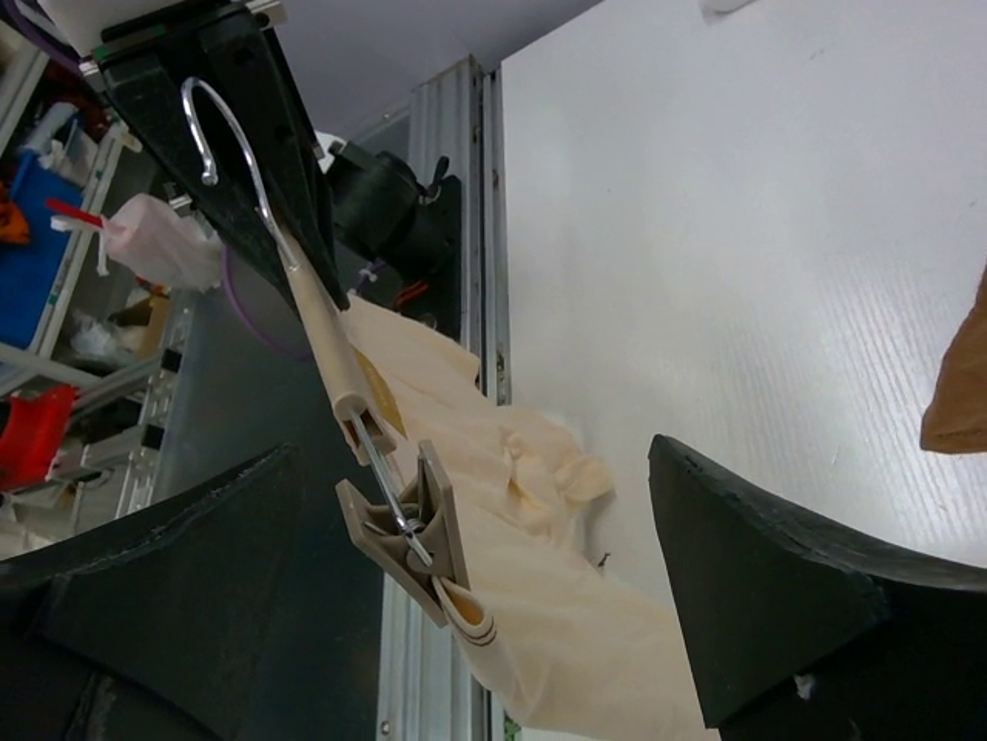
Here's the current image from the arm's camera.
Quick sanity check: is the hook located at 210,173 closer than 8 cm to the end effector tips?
no
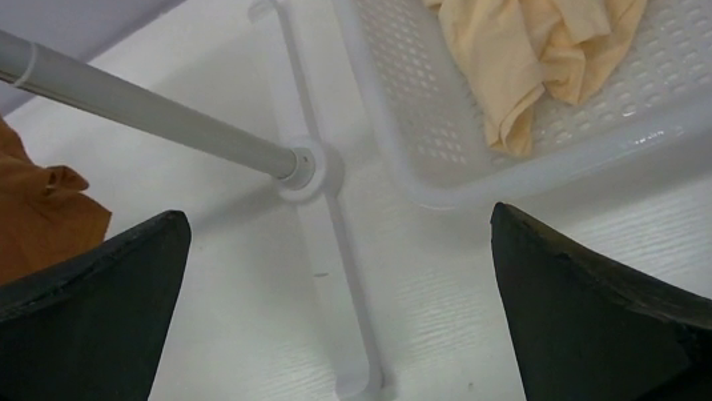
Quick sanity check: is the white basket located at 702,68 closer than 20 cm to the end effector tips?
no
